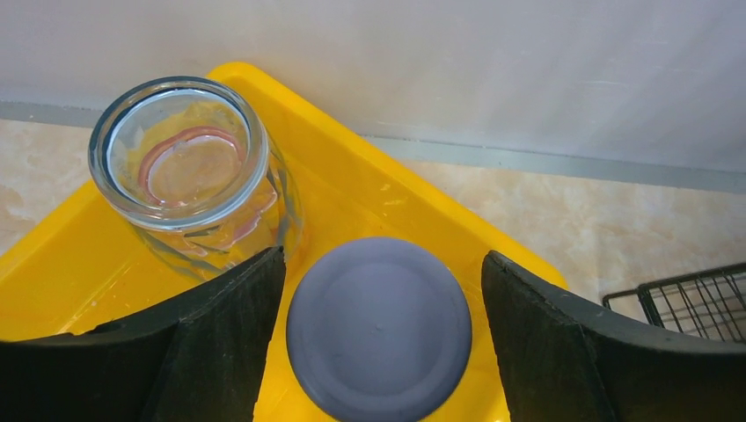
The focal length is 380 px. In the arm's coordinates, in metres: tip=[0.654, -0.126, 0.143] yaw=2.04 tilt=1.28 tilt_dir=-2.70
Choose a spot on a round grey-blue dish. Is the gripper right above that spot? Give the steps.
Round grey-blue dish: at (378, 330)
Spot straight below the gripper: (379, 260)
Error right in the picture ~ -0.003 m
Error up in the picture ~ -0.030 m
Picture right, in the arm's axes = (cos(yaw), sin(yaw)) = (cos(2.04), sin(2.04)) = (-0.452, 0.892)
Picture up, in the arm's axes = (-sin(yaw), cos(yaw)) = (-0.892, -0.452)
Move = error right * picture right + error up * picture up = -0.003 * (-0.452, 0.892) + (-0.030) * (-0.892, -0.452) = (0.028, 0.011) m
Goal = tip + move = (0.654, -0.126) + (0.028, 0.011) = (0.682, -0.115) m
Distance to move = sqrt(0.028**2 + 0.011**2) = 0.030 m
Lined up (within 0.02 m)? 0.030 >= 0.02, so no
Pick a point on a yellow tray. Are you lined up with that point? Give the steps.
Yellow tray: at (351, 185)
Spot straight below the gripper: (379, 260)
Error right in the picture ~ -0.012 m
Error up in the picture ~ 0.074 m
Picture right, in the arm's axes = (cos(yaw), sin(yaw)) = (cos(2.04), sin(2.04)) = (-0.452, 0.892)
Picture up, in the arm's axes = (-sin(yaw), cos(yaw)) = (-0.892, -0.452)
Move = error right * picture right + error up * picture up = -0.012 * (-0.452, 0.892) + 0.074 * (-0.892, -0.452) = (-0.061, -0.044) m
Goal = tip + move = (0.654, -0.126) + (-0.061, -0.044) = (0.593, -0.170) m
Distance to move = sqrt((-0.061)**2 + (-0.044)**2) = 0.075 m
Lined up (within 0.02 m)? 0.075 >= 0.02, so no
